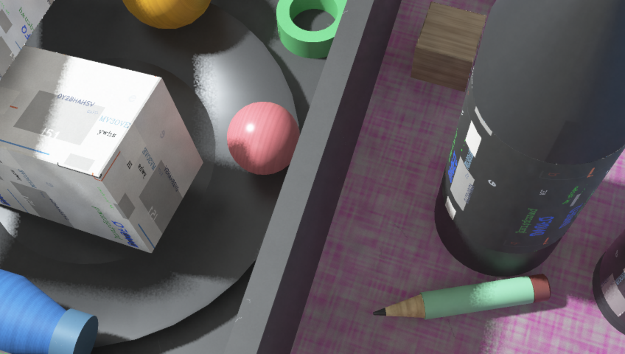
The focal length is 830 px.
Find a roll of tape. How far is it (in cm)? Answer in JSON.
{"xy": [306, 38], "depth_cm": 53.5}
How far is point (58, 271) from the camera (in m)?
0.485
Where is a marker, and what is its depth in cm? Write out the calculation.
Position in the image: (472, 298)
Edges: (373, 313), (549, 286)
Size in pixels = sqrt((549 - 373)^2 + (313 - 286)^2) = 178 px
True size ≈ 10.0 cm
Distance = focal length * true size / size in pixels = 830 * 10.0 / 178 = 46.6 cm
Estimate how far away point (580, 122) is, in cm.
31.9
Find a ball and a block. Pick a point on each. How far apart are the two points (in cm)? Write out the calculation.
Ball: at (262, 138), depth ≈ 46.6 cm
Block: at (447, 46), depth ≈ 51.3 cm
Gap across the image ≈ 12.6 cm
Depth gap = 51.3 - 46.6 = 4.7 cm
Distance = sqrt(gap across the image^2 + depth gap^2) = sqrt(12.6^2 + 4.7^2) = 13.4 cm
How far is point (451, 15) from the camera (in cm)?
52.3
